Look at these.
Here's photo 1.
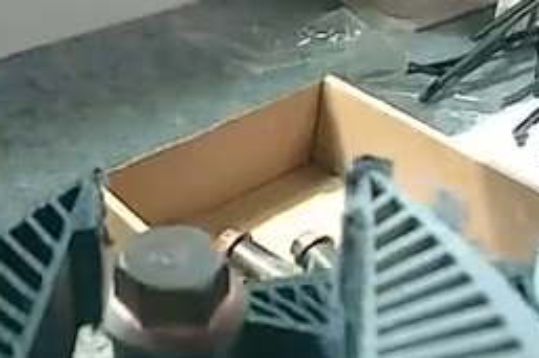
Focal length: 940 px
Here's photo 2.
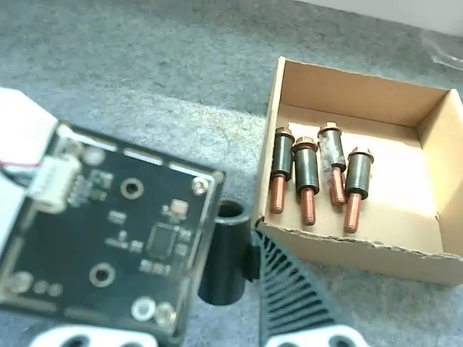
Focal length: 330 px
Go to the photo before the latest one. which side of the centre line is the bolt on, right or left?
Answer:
left
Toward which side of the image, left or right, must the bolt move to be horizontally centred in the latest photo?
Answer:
left
